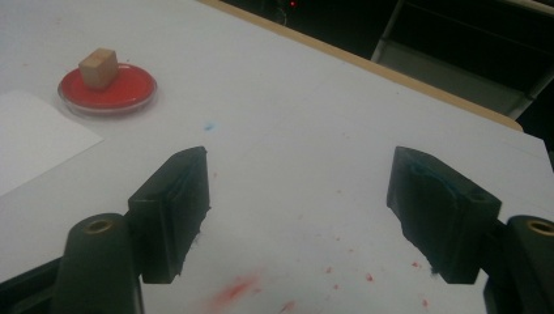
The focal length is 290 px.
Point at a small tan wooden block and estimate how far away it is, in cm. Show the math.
Pixel: (98, 67)
Edges: (95, 51), (103, 88)
Size in the image = sqrt((103 - 95)^2 + (88 - 51)^2) = 38 px
Physical size ≈ 3.3 cm
Distance from the camera = focal length * physical size / size in the image = 290 * 3.3 / 38 = 25.2 cm
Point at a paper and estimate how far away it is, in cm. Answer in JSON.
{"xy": [43, 139], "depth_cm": 21.7}
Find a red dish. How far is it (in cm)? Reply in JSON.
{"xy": [127, 94], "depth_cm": 25.4}
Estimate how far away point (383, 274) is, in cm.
19.6
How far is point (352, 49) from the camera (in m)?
1.71
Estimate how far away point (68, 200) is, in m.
0.19
